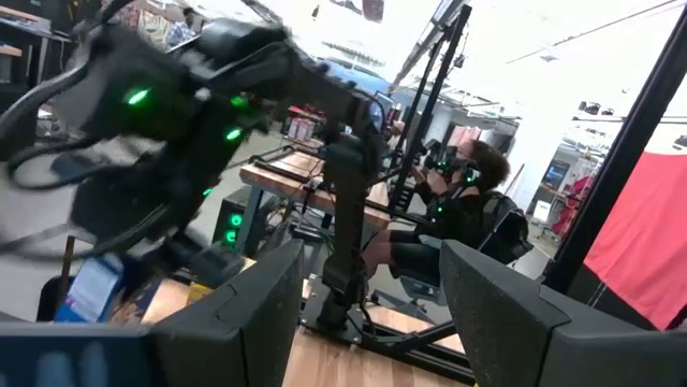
Range to the surface at (x=18, y=32)?
A) 306.2 centimetres
B) 166.4 centimetres
C) 563.4 centimetres

A) 306.2 centimetres

The surface at (x=399, y=246) — depth?
A) 207.3 centimetres
B) 587.9 centimetres
C) 349.1 centimetres
D) 990.0 centimetres

A) 207.3 centimetres

How far is the surface at (x=201, y=240) from me, looking through this camera?
A) 263.1 centimetres
B) 65.5 centimetres
C) 131.2 centimetres
D) 32.6 centimetres

D) 32.6 centimetres

Check the photo: how much farther is the surface at (x=463, y=363) than the surface at (x=143, y=215)?
A) 75.5 centimetres
B) 26.6 centimetres
C) 44.8 centimetres
D) 15.8 centimetres

C) 44.8 centimetres

Estimate depth: the surface at (x=655, y=231).
A) 494.1 centimetres
B) 279.6 centimetres

B) 279.6 centimetres

How far back from the lens is the surface at (x=152, y=238)?
A) 46.5 centimetres
B) 77.8 centimetres
C) 130.1 centimetres
D) 27.8 centimetres

D) 27.8 centimetres

